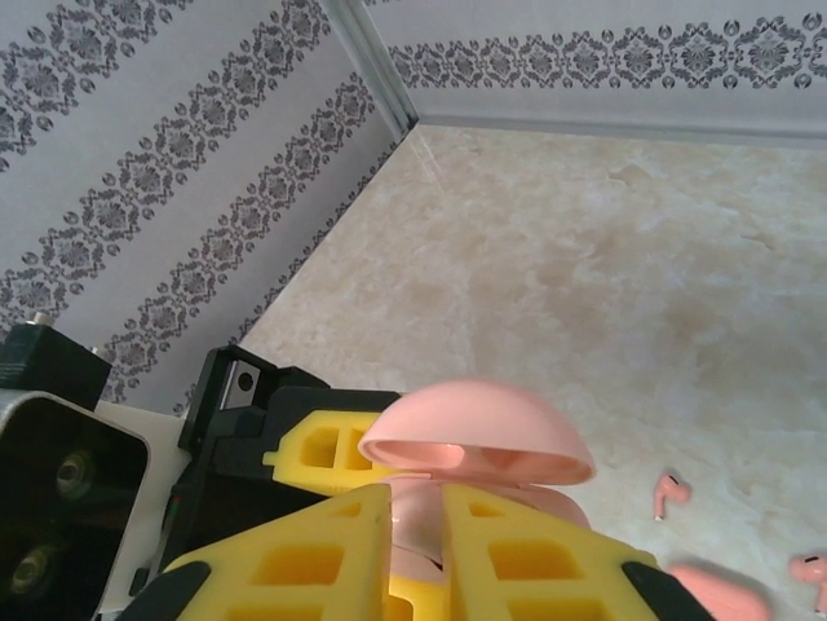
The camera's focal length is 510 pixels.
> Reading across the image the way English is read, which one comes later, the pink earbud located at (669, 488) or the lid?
the pink earbud
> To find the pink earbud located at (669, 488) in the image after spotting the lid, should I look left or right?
right
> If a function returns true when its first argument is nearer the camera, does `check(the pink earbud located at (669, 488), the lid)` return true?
no
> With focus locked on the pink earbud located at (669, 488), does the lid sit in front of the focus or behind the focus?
in front of the focus
